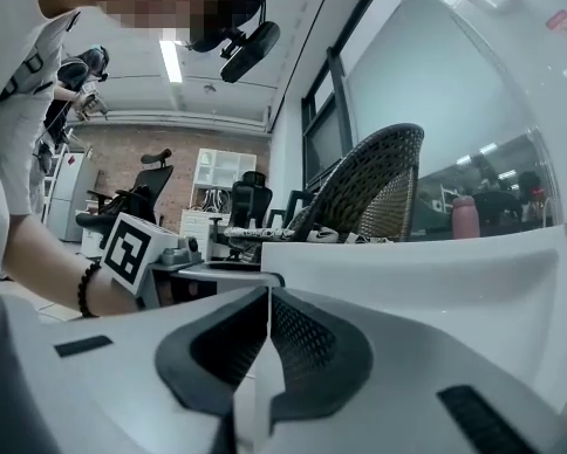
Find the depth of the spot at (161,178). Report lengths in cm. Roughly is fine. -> 131 centimeters
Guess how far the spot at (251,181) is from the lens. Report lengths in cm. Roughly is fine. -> 179 centimeters
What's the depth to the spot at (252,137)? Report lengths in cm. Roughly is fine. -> 322 centimeters
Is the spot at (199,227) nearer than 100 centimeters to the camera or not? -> No
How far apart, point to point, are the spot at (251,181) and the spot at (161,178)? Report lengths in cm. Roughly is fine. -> 88 centimeters
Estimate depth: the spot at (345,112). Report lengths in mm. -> 1324 millimeters
